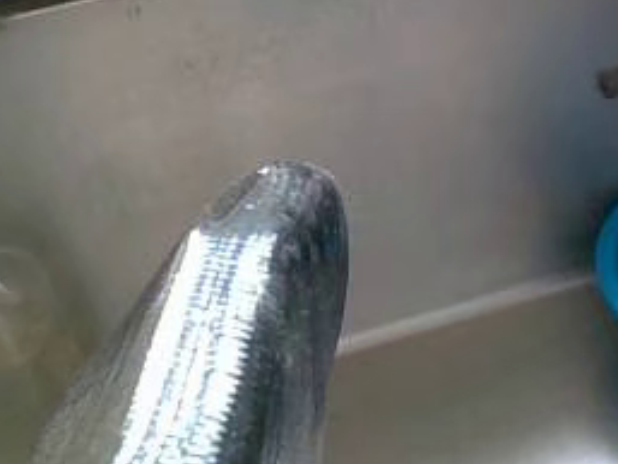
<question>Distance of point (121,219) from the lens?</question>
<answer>Maybe 46.8cm.</answer>
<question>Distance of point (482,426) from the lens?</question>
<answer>Maybe 46.9cm.</answer>
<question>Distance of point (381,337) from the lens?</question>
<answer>Maybe 52.5cm.</answer>
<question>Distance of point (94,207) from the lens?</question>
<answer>Maybe 46.2cm.</answer>
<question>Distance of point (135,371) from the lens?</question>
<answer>Maybe 6.4cm.</answer>
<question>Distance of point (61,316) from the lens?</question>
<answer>Maybe 45.6cm.</answer>
